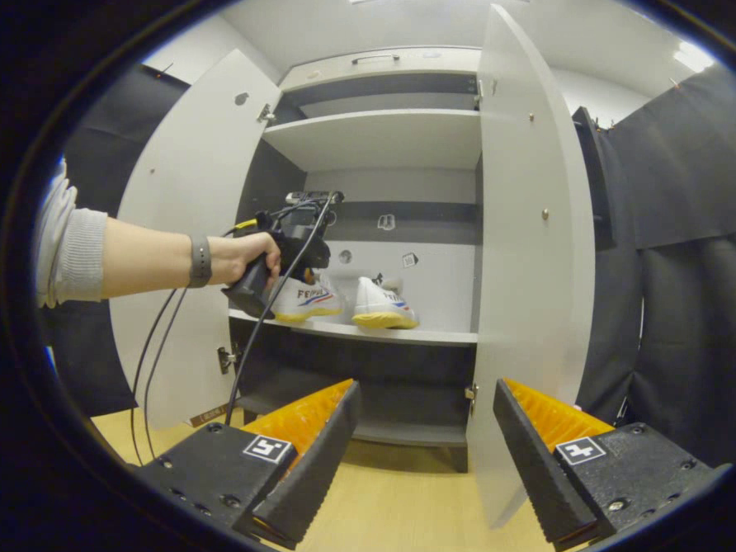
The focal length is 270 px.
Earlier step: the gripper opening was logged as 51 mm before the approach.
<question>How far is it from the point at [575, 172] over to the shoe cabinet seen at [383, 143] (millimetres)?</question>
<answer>535 mm</answer>
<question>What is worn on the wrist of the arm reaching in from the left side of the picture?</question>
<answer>It is a dark grey wristband.</answer>
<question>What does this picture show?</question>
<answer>A wide-angle view past two black-and-orange gripper fingers shows a person's arm holding a black handheld device by a pair of white sneakers in an open cabinet.</answer>
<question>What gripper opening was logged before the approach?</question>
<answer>51 mm</answer>
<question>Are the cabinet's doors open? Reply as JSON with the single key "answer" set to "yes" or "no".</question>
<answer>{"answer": "yes"}</answer>
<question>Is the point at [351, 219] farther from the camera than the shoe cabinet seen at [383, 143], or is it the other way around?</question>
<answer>the point at [351, 219]</answer>
